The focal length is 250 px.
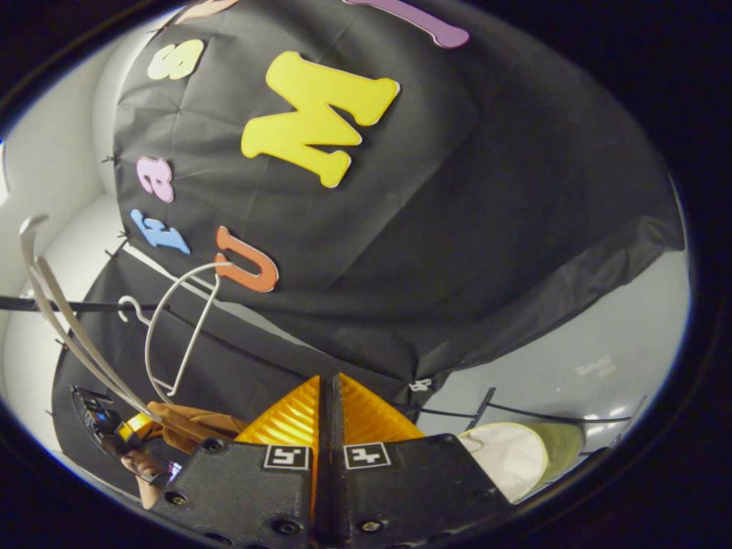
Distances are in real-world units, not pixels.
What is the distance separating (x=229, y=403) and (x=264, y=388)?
27.4 cm

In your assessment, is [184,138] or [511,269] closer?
[184,138]

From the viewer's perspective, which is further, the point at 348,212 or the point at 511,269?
the point at 511,269

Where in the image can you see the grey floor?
(598, 358)

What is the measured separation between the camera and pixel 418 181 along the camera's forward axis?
52.2 centimetres

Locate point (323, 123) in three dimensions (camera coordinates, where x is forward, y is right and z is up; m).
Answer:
(0.437, -0.076, 0.374)

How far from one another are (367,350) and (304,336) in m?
0.305

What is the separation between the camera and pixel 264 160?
0.520 m

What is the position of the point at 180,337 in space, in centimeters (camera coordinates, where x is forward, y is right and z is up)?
(79.6, -78.0, -30.8)

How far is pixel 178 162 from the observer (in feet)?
1.710

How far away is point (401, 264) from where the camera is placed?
0.747m

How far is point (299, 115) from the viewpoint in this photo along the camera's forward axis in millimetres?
423

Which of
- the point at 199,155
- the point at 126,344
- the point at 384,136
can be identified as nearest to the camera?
the point at 384,136

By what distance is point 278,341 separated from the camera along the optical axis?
3.142 feet

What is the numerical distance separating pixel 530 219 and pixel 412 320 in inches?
25.90

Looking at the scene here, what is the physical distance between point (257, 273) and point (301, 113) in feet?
2.082

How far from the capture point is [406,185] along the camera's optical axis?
0.536 m

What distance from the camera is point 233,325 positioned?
0.913m
